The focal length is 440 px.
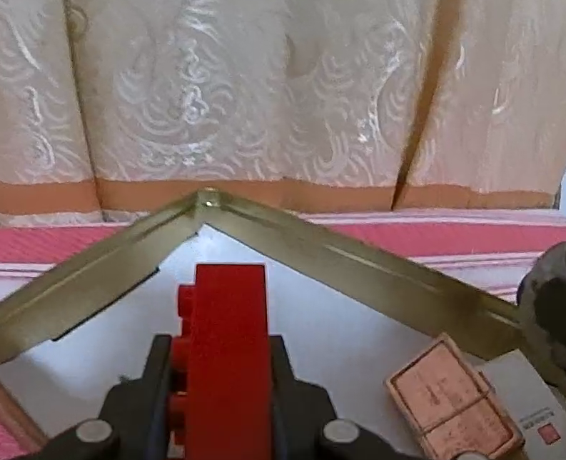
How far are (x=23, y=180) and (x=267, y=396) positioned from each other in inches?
12.03

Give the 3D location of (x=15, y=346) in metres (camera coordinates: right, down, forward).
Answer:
(-0.138, 0.061, 0.191)

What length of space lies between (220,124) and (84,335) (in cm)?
18.5

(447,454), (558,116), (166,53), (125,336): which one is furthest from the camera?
(558,116)

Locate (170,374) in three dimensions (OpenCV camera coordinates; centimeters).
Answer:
(-2.6, 3.5, 9.7)

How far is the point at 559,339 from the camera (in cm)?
12.7

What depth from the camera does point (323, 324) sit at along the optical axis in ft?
0.859

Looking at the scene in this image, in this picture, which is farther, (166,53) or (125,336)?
(166,53)

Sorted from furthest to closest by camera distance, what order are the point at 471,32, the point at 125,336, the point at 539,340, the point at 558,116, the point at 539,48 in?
the point at 558,116 > the point at 539,48 > the point at 471,32 > the point at 125,336 > the point at 539,340

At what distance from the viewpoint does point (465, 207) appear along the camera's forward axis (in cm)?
44.6

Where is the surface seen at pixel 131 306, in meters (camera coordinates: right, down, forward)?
(-0.092, 0.047, 0.254)

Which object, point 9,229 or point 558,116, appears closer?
point 9,229

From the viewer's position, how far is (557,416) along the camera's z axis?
176 millimetres

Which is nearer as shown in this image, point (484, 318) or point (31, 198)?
point (484, 318)

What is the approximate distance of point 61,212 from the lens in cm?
32.7

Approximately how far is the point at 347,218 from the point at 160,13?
236 mm

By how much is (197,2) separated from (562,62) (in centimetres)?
36.7

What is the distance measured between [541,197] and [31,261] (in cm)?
55.2

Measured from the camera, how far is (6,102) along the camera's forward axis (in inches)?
10.43

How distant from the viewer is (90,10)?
0.867ft

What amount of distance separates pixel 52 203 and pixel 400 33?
1.031 ft

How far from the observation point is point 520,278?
13.79 inches

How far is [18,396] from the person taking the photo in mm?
177
